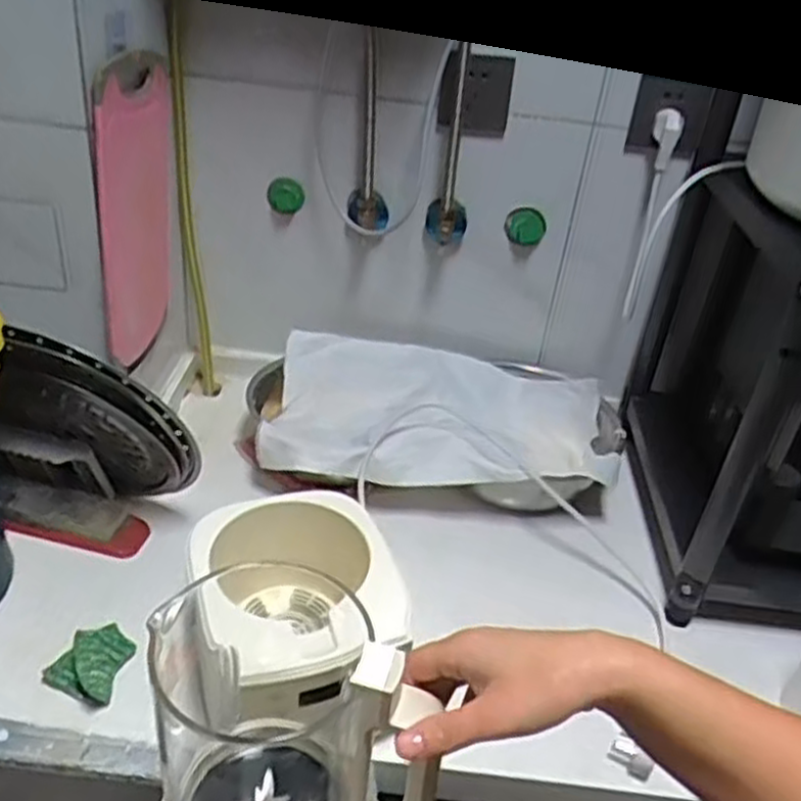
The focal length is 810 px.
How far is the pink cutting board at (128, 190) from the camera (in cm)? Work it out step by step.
Edge pixels: (132, 51), (132, 367)
Physical size ≈ 35.6 cm
Apparent size = 367 - 51 = 316 px
Depth = focal length × physical size / apparent size = 810 × 35.6 / 316 = 91.3 cm
